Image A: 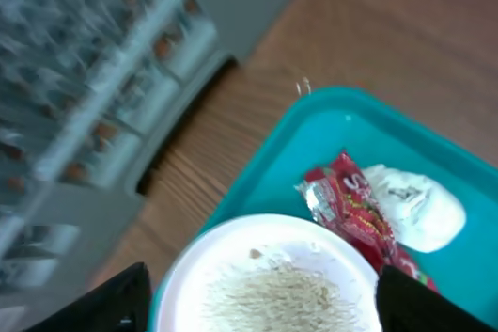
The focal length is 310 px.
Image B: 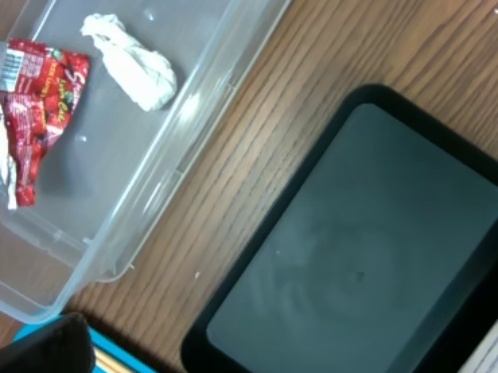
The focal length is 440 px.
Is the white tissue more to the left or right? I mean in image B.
left
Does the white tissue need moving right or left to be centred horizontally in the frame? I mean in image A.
left
